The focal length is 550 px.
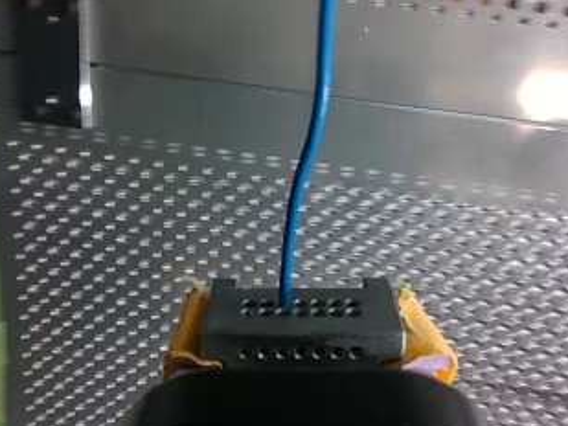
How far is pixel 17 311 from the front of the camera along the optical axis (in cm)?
50.5

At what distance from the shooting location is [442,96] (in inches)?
16.46

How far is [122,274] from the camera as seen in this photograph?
1.593 feet

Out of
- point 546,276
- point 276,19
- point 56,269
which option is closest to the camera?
point 276,19

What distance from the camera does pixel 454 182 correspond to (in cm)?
43.7

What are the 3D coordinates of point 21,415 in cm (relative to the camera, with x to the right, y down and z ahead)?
(-25.8, 19.9, 54.2)

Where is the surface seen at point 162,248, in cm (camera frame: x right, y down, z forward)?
(-10.4, 3.1, 47.5)

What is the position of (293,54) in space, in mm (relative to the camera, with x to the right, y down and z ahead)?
(7, -119, 418)

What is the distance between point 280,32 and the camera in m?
0.41

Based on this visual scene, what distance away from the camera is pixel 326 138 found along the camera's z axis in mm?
435

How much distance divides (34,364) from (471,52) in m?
0.47

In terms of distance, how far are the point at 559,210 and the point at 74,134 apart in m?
0.39

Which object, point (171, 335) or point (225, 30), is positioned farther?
point (171, 335)

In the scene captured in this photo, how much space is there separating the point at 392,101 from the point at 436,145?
4.9 cm

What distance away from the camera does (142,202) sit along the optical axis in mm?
464

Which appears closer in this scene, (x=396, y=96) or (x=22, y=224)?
(x=396, y=96)

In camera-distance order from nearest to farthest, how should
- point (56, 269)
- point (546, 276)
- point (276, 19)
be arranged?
1. point (276, 19)
2. point (546, 276)
3. point (56, 269)

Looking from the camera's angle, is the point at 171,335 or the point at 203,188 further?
the point at 171,335

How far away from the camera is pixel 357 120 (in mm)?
429

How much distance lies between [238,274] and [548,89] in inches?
11.15

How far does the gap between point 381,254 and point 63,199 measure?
27.1 centimetres

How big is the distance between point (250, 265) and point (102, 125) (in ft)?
0.54

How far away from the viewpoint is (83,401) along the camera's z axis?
1.738ft
